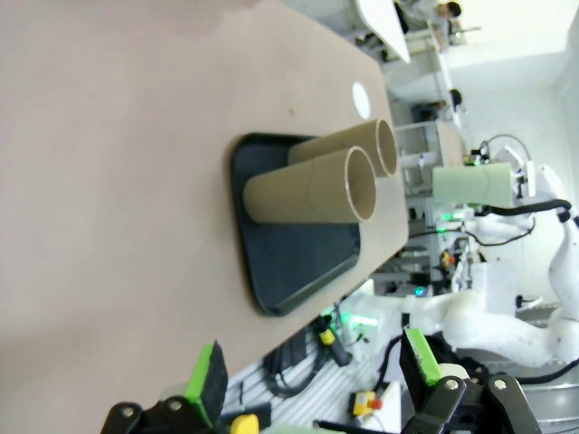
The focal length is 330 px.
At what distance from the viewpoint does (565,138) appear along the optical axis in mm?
3564

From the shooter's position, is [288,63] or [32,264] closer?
[32,264]

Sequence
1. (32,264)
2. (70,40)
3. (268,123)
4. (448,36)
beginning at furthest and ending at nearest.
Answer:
(448,36) > (268,123) > (70,40) > (32,264)

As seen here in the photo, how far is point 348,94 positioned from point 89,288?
685 millimetres

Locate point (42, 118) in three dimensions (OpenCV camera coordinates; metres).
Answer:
(-0.224, -0.093, 0.228)

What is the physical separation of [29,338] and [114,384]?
98 millimetres

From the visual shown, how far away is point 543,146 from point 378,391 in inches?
186.45

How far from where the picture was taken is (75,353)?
238mm

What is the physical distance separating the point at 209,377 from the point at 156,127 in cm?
30.2

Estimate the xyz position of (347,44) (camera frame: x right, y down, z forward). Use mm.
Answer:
(152, -470, 786)

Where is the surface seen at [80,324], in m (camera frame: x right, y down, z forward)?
(-0.192, 0.094, 0.248)

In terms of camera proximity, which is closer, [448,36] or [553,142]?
[448,36]

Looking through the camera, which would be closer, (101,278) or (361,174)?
(101,278)

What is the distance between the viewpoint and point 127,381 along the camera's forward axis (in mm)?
276

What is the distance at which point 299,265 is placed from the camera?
0.522 m

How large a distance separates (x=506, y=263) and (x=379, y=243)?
1.860 meters

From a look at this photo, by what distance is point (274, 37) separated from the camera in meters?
0.523

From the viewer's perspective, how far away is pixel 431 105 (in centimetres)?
436.1

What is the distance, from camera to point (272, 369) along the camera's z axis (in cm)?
65.5

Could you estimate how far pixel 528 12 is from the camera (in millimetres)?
2708

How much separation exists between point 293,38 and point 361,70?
338 millimetres

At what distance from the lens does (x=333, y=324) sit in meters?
0.832

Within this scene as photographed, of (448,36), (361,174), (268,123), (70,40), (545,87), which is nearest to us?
(70,40)
